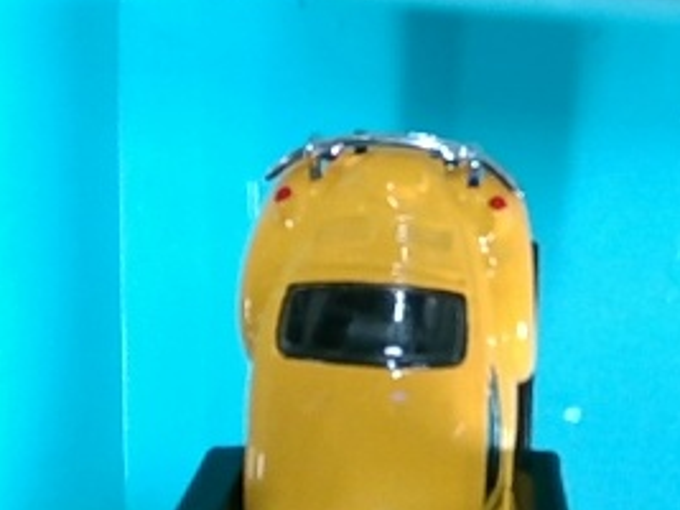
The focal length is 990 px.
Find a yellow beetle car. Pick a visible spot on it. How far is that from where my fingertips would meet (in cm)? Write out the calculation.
Where the fingertips would meet: pixel (387, 508), depth ≈ 16.4 cm
Yellow beetle car: pixel (390, 253), depth ≈ 14.1 cm
Ahead = object depth - fingertip depth = 14.1 - 16.4 = -2.3 cm
Right of the fingertips ≈ 0.2 cm
Down from the fingertips ≈ -4.5 cm
Distance = sqrt(ahead^2 + right^2 + down^2) = sqrt((-2.3)^2 + 0.2^2 + (-4.5)^2) = 5.1 cm
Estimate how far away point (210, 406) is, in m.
0.320
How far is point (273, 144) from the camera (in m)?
0.292
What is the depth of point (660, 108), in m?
0.253
